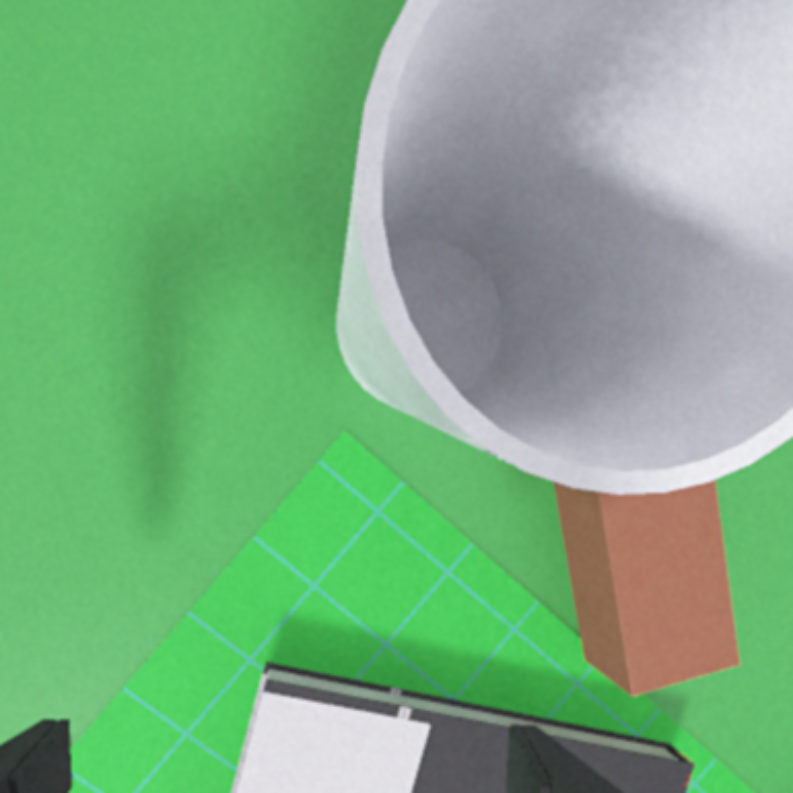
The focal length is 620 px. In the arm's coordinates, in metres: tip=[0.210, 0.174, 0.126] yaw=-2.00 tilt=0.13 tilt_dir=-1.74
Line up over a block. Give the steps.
Block: at (649, 583)
Going straight down, the gripper lands at: (284, 685)
Offset right in the picture ≈ 0.103 m
Offset up in the picture ≈ 0.033 m
Picture right, in the arm's axes = (cos(yaw), sin(yaw)) = (cos(-2.00), sin(-2.00)) = (-0.416, -0.909)
Picture up, in the arm's axes = (-sin(yaw), cos(yaw)) = (0.909, -0.416)
Move = offset right · picture right + offset up · picture up = 0.103 · (-0.416, -0.909) + 0.033 · (0.909, -0.416) = (-0.013, -0.107) m
Target = tip + move = (0.210, 0.174) + (-0.013, -0.107) = (0.197, 0.067) m
Distance to move = √((-0.013)² + (-0.107)²) = 0.108 m
Lined up to begin with (within 0.02 m)? 0.108 ≥ 0.02, so no
